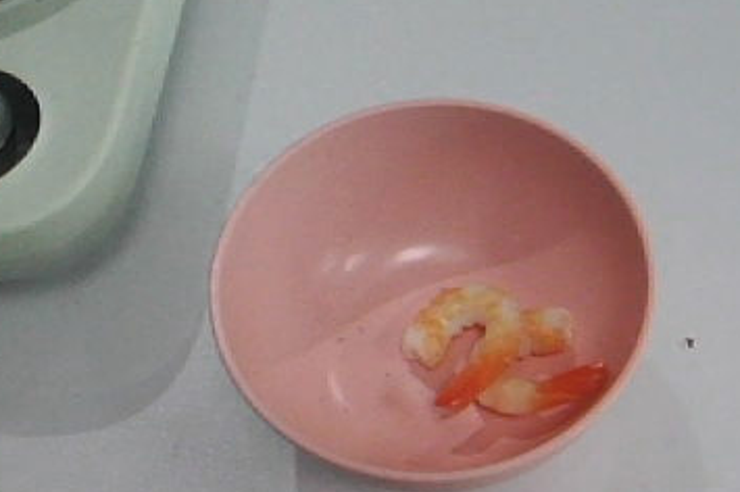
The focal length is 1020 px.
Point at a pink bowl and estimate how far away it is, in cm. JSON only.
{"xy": [407, 201], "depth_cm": 35.8}
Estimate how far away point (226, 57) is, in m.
0.426
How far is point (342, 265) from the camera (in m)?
0.355
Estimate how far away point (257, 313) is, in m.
0.324
